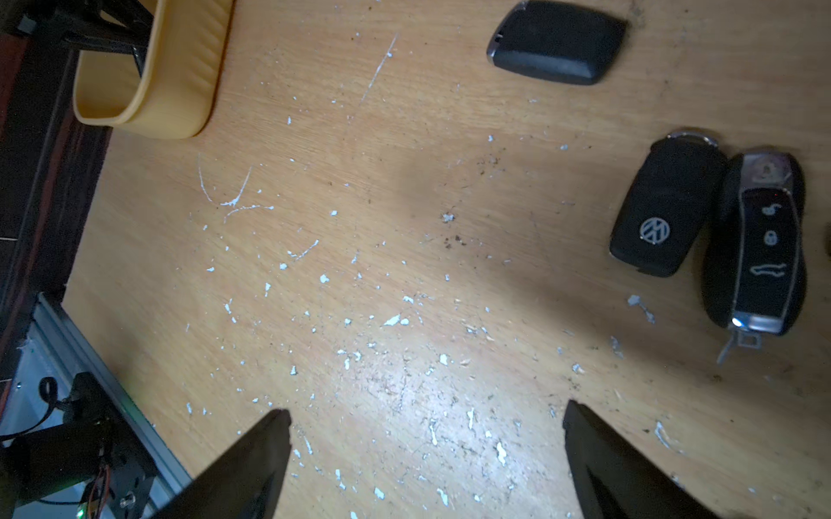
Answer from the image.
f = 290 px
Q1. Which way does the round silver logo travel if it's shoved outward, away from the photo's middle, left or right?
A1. right

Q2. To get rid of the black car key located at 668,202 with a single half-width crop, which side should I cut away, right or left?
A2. right

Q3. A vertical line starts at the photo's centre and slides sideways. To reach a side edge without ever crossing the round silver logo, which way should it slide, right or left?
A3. left

